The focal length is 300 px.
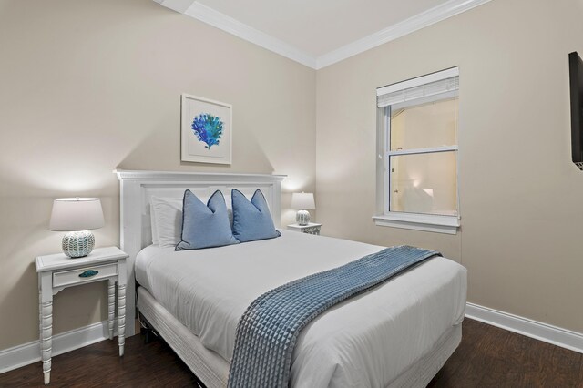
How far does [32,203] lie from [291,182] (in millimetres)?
2534

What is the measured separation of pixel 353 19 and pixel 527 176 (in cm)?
220

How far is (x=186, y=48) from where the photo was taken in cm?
283

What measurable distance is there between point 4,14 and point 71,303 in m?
2.00

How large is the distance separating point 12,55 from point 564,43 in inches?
154

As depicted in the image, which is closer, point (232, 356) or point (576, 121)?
point (232, 356)

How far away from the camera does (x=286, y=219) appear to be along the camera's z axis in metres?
3.79

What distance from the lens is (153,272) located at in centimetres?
203

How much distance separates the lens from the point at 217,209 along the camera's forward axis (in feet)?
8.06

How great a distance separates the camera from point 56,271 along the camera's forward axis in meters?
1.86

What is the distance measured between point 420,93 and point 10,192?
356 cm

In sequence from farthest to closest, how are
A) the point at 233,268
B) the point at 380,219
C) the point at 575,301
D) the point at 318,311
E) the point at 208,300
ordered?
the point at 380,219
the point at 575,301
the point at 233,268
the point at 208,300
the point at 318,311

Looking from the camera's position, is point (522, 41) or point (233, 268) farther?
point (522, 41)

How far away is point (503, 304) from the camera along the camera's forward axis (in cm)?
255

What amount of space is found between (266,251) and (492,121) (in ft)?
7.35

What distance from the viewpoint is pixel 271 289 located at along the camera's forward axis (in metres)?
1.43

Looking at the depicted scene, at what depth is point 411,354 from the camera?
1316mm

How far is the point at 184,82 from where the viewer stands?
2.82m

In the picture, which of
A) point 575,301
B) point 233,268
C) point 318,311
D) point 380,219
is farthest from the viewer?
point 380,219

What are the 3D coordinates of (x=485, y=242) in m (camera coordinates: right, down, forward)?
(1.72, 0.43, 2.65)

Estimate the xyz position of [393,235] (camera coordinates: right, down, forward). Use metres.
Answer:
(1.14, 0.46, 3.33)

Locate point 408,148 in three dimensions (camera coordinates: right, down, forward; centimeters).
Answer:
(133, -51, 340)

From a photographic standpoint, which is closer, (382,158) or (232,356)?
(232,356)
